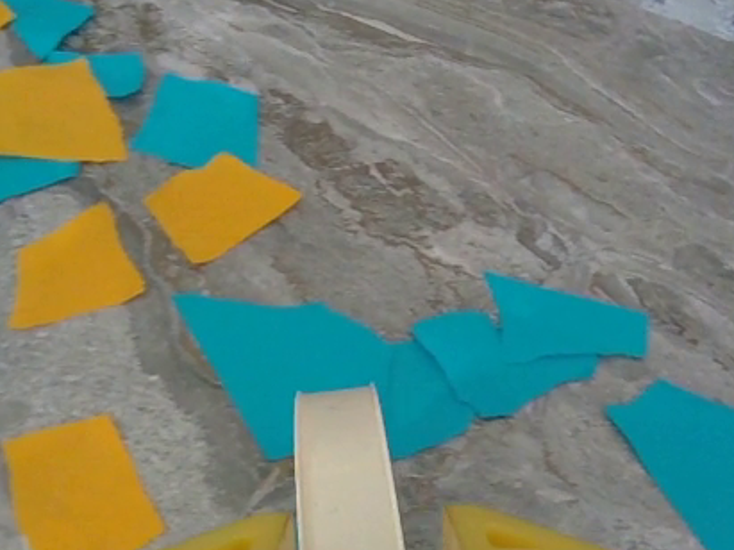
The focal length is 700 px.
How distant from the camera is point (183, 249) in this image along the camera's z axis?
0.294m

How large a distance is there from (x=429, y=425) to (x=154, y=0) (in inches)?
10.78

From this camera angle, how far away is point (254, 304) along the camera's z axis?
28.7 centimetres

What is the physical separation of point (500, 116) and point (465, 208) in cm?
6.8

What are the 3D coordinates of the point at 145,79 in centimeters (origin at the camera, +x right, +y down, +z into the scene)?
(-11.1, -9.8, 34.6)

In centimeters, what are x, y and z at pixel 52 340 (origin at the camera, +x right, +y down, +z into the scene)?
(-12.1, 2.5, 26.5)

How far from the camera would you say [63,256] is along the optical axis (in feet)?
0.936

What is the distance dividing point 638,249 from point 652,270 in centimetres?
1.3

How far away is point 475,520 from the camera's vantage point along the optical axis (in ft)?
0.278

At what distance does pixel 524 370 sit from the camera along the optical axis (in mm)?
286

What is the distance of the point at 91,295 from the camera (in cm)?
27.8

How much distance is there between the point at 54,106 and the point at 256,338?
0.154 metres

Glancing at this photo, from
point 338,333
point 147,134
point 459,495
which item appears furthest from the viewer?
point 147,134

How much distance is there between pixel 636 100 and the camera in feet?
1.289

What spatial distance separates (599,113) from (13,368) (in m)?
0.313

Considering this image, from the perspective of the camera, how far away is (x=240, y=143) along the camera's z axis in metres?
0.330

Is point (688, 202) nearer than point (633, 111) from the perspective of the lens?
Yes

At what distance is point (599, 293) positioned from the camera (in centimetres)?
31.7

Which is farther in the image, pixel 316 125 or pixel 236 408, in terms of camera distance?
pixel 316 125

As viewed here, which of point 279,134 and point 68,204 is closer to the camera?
point 68,204

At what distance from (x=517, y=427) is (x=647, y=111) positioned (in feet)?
0.700

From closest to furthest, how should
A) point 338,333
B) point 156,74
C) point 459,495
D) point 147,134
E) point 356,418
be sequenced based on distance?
point 356,418 < point 459,495 < point 338,333 < point 147,134 < point 156,74

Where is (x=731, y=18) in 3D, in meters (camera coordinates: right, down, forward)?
(0.224, -0.158, 0.428)
